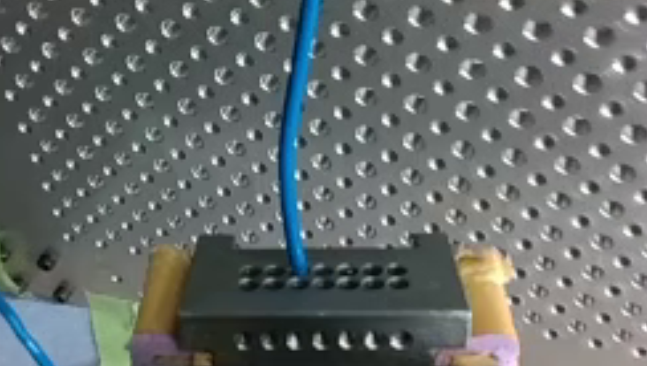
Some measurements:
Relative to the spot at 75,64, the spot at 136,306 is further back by 13 cm.
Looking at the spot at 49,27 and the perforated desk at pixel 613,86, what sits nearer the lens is the perforated desk at pixel 613,86.
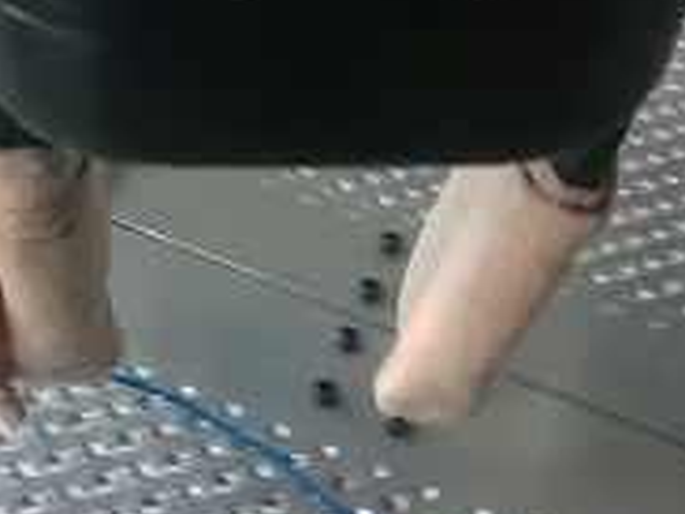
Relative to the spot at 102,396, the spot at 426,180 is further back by 11 cm.
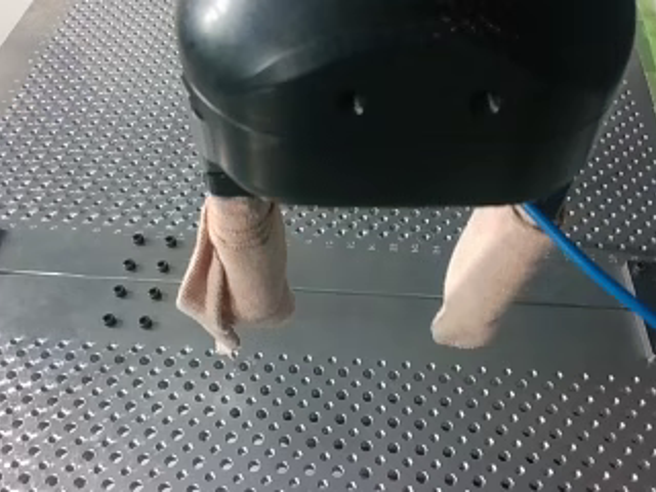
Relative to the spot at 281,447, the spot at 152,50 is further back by 34 cm.
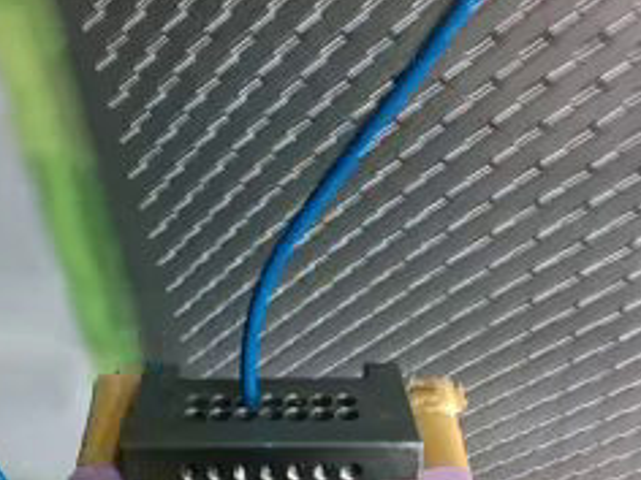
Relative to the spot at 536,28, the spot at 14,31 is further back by 6 cm.
